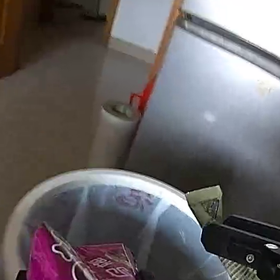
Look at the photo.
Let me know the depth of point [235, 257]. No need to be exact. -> The depth is 17cm.
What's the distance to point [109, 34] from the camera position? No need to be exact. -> 258cm from the camera.
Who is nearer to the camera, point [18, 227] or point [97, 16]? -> Point [18, 227] is nearer.
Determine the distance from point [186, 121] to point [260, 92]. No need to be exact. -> roughly 19cm
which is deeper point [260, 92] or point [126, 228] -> It would be point [260, 92].
